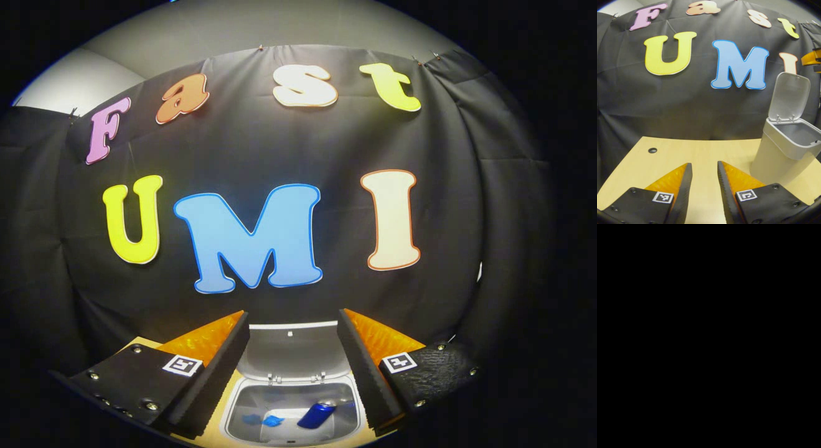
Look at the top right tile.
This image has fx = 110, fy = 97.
> how far between point (696, 155) and the bench at (673, 153)
roughly 0.130m
> I'd like to know the distance between point (772, 51) and point (712, 152).
roughly 0.833m
> Answer this for the image: the bench at (673, 153) closer to the camera than point (663, 137)? Answer yes or no.
yes
> Where along the depth axis is point (772, 43), counting from the camera?
roughly 0.535m
> How far does point (772, 51) lie from the point of view of this shot?
roughly 0.554m
> How far from point (772, 43) is point (760, 82)?
roughly 0.355m
> How far is it from point (663, 137) over to point (633, 64)?
roughly 0.579m
> If I'm looking through this camera, how far away is point (760, 82)?
roughly 0.617m
